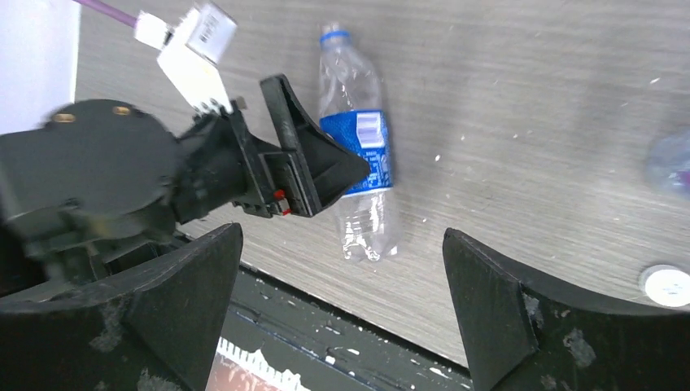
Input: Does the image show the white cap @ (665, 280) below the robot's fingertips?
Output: Yes
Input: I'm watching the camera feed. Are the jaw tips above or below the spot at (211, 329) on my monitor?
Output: Above
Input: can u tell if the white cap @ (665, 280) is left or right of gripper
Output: Right
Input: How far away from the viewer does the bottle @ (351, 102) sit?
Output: About 0.36 meters
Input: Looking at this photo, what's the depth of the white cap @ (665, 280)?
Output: About 0.27 meters
